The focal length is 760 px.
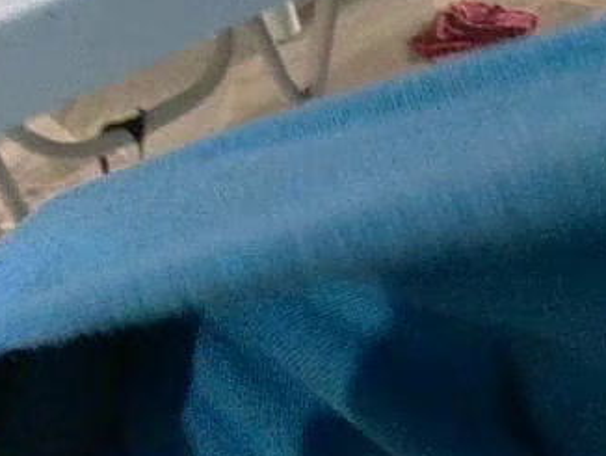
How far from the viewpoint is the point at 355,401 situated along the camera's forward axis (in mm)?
91

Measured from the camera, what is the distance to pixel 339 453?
0.297 feet

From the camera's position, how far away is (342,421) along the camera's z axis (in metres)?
0.09

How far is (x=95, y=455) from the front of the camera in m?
0.09

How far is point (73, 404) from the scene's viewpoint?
0.254 feet

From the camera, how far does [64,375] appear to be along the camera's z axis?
76 millimetres

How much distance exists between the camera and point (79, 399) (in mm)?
79

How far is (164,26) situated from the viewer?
30.1 cm

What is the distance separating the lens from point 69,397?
77 millimetres

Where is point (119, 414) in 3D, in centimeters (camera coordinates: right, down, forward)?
(-2.2, 2.2, 9.0)
